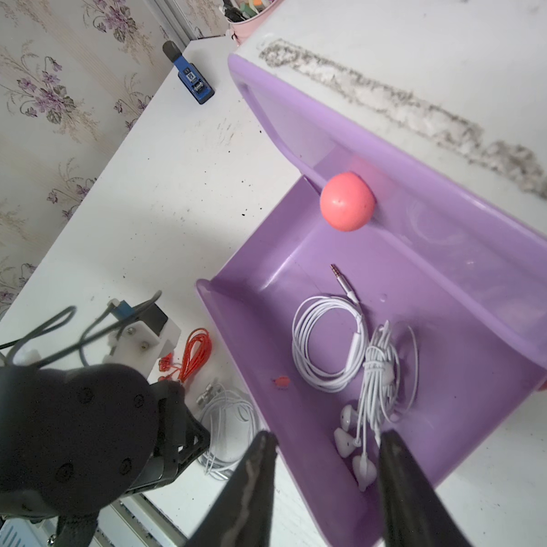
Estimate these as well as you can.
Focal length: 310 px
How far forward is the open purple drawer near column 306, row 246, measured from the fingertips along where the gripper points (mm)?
186mm.
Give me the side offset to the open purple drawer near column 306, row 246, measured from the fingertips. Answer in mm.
14mm left.
